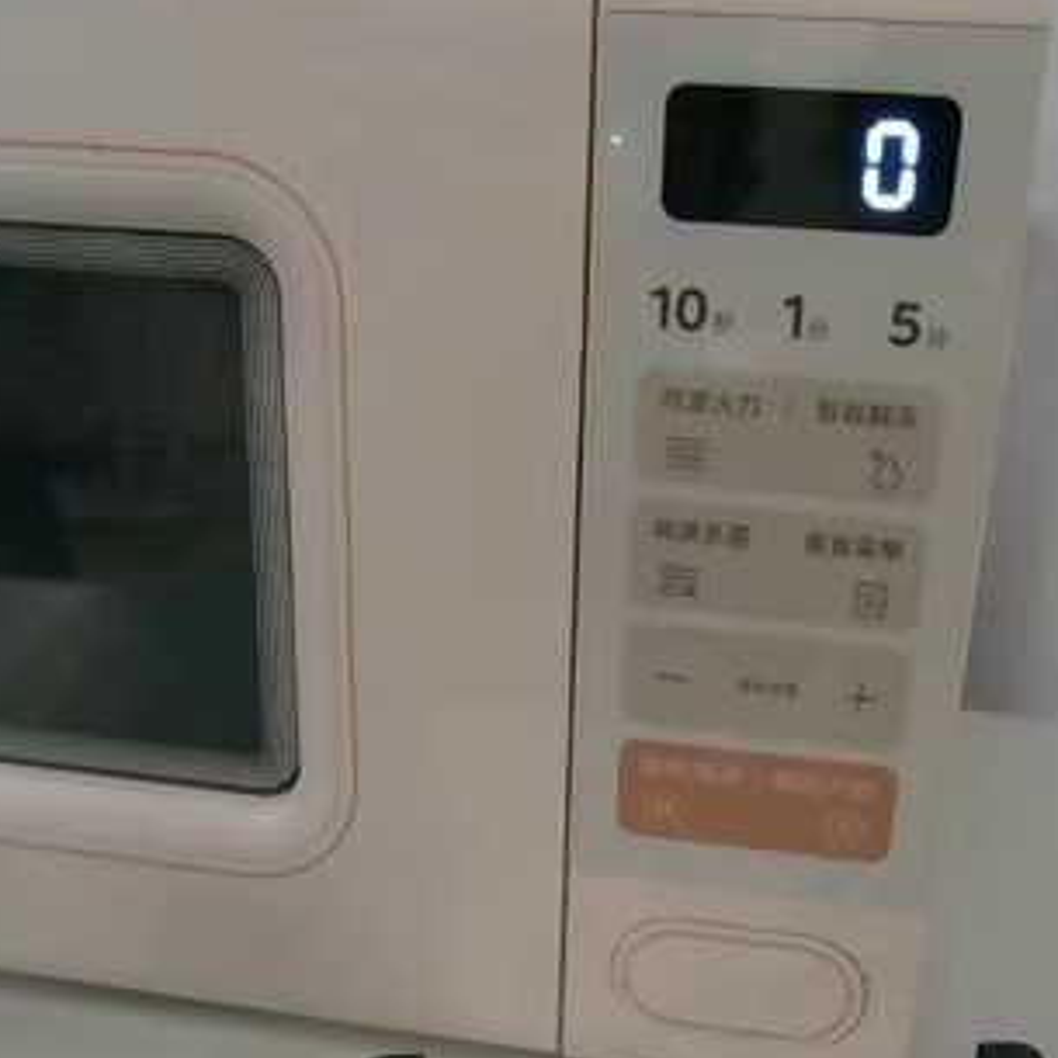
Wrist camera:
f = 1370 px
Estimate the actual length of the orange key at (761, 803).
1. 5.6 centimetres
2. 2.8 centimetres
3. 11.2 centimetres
1. 5.6 centimetres
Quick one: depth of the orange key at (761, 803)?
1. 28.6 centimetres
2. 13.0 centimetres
1. 28.6 centimetres
